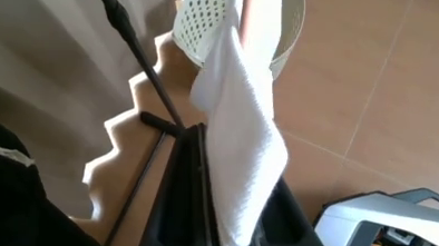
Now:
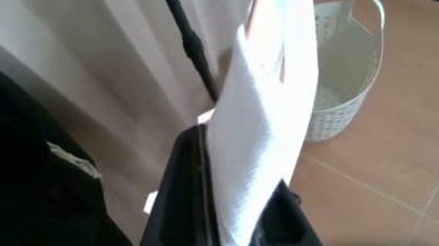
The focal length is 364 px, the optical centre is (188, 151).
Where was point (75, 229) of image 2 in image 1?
[12, 229]
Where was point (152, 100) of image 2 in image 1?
[78, 69]
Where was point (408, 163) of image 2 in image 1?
[330, 112]
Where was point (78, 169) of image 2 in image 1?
[8, 160]
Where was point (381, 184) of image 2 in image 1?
[308, 133]
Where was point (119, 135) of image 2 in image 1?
[47, 109]
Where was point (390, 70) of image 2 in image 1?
[312, 23]
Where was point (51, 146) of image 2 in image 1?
out of view
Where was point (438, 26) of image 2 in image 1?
out of view
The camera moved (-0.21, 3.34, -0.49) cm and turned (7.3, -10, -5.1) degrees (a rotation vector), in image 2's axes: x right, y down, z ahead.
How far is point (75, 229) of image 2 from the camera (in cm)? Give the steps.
Same point in image 1: (12, 229)
Lens distortion: small
Without the rotation = (12, 229) rotated by (-7.3, 10, 5.1) degrees = (73, 259)
Parallax in y = 259 - 229 = 30 px
Pixels from centre = 259 - 151 = 108 px
Depth = (focal length * move down - pixels from centre * move ahead) / parallax = (364 * 3.34 - 108 * (-0.49)) / 30 = (1215.76 - (-52.92)) / 30 = 1268.68 / 30 = 42.3 cm
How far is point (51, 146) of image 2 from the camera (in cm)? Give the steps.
Same point in image 1: out of view, so can't triangulate
Depth ≈ 49.8 cm
